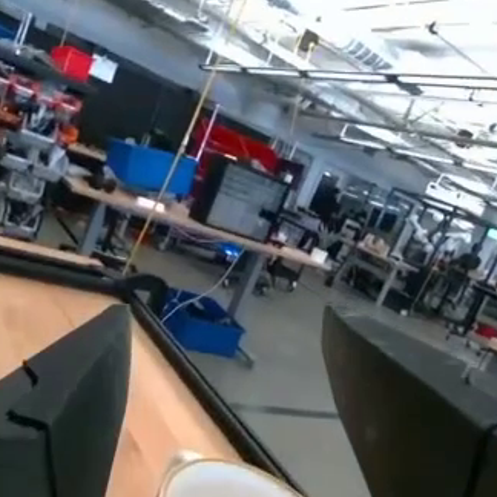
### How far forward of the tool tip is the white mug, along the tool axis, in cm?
8.9

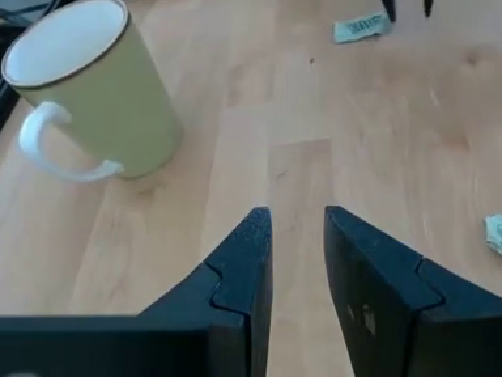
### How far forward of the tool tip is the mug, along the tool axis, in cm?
16.4

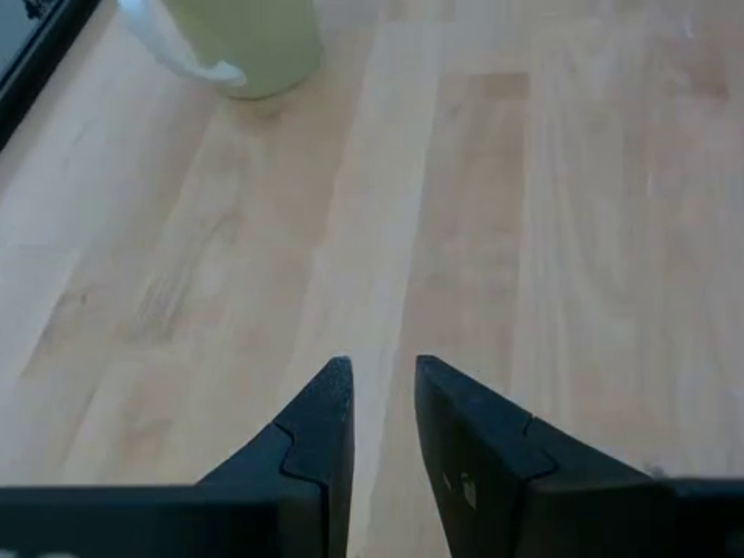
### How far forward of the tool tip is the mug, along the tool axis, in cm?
21.1

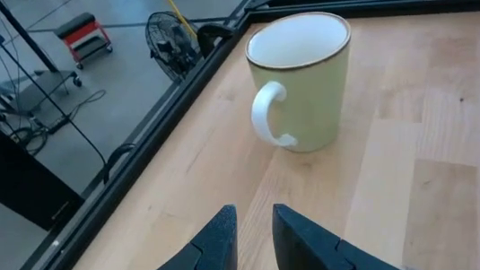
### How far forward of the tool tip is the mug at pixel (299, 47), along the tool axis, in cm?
18.2

